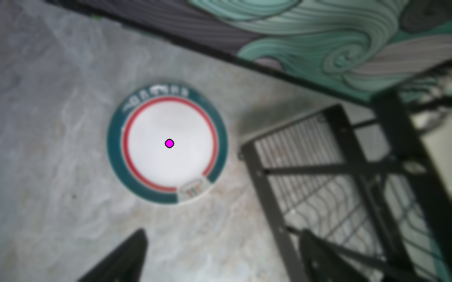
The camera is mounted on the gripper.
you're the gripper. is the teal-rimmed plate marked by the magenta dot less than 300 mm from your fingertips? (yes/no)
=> Yes.
